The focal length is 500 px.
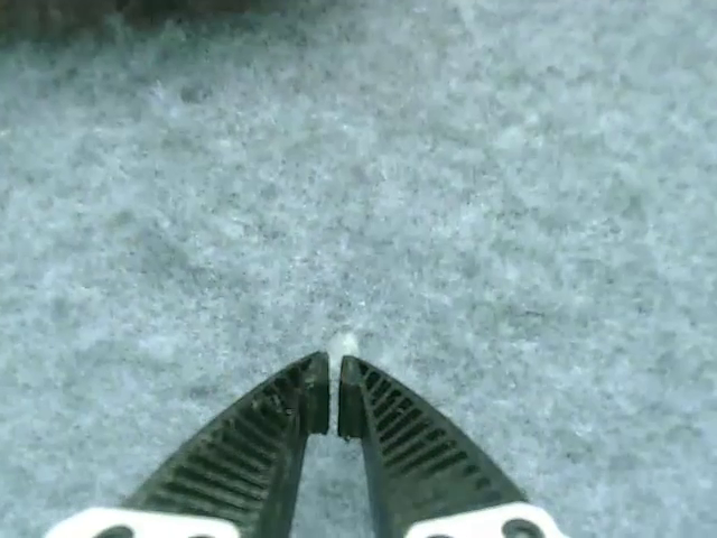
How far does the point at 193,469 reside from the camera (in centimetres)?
8.5

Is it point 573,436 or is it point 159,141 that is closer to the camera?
point 573,436

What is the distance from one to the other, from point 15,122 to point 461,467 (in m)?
0.169

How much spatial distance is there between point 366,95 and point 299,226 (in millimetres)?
44

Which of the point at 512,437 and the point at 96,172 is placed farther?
the point at 96,172

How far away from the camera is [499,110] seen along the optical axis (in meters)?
0.145

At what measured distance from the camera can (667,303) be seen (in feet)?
0.435

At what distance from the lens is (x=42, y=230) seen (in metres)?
0.154

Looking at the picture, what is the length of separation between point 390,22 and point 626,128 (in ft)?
0.245

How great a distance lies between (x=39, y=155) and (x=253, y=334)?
0.090m

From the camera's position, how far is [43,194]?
0.156 metres

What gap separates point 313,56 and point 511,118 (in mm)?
62

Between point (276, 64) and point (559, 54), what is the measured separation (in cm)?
8.3

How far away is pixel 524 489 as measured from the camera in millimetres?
130

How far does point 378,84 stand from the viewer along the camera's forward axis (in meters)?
0.150

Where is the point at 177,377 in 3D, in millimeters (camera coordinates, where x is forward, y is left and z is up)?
(143, 55, -30)

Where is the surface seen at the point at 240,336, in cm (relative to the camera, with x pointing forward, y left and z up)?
(14.3, 3.7, -1.9)

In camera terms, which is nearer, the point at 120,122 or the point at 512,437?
the point at 512,437

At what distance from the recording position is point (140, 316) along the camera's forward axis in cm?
14.7

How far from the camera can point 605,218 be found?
137 mm

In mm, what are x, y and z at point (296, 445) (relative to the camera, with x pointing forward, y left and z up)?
(100, 15, -35)
